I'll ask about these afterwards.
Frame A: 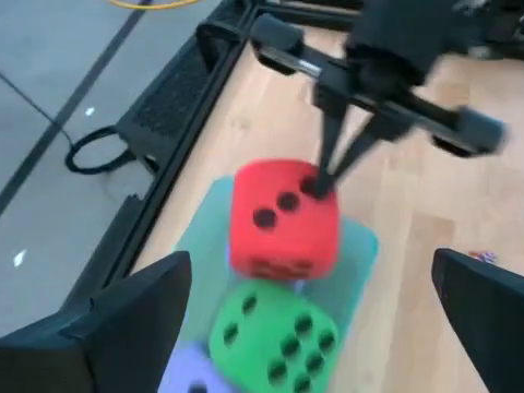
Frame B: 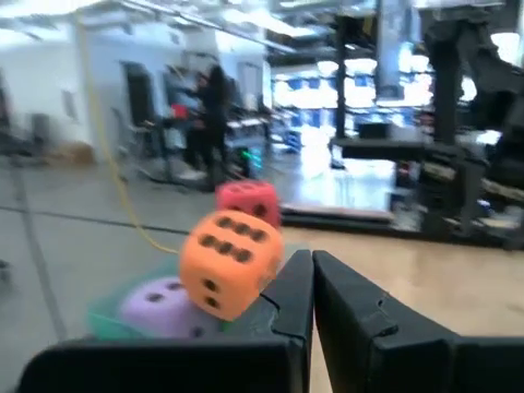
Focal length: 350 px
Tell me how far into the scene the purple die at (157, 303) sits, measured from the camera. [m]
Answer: 0.367
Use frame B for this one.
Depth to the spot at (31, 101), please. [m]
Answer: 5.636
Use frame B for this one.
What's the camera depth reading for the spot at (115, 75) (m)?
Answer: 5.289
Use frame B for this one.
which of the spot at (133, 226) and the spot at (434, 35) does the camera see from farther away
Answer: spot at (133, 226)
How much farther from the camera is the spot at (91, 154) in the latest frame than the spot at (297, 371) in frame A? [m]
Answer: 5.509
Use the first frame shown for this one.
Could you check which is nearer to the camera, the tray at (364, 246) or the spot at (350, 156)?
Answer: spot at (350, 156)
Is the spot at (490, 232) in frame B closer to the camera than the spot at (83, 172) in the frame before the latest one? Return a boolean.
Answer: true
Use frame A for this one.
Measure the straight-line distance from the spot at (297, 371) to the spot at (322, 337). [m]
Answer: 0.034
